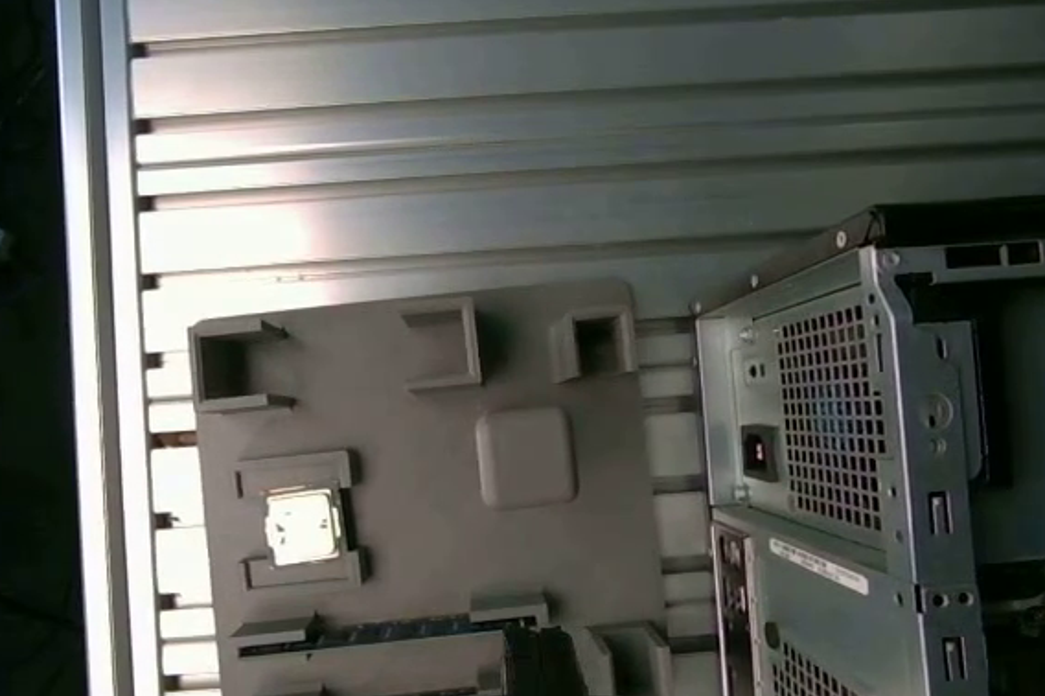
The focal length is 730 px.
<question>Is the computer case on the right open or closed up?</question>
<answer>It is open, with its inside exposed.</answer>
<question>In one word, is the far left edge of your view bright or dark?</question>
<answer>Dark</answer>
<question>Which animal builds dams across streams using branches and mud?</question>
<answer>The beaver</answer>
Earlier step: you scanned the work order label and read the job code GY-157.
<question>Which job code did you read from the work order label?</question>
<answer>GY-157</answer>
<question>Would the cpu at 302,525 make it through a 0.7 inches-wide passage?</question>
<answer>no</answer>
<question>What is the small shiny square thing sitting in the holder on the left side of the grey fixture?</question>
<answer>It is a computer processor chip.</answer>
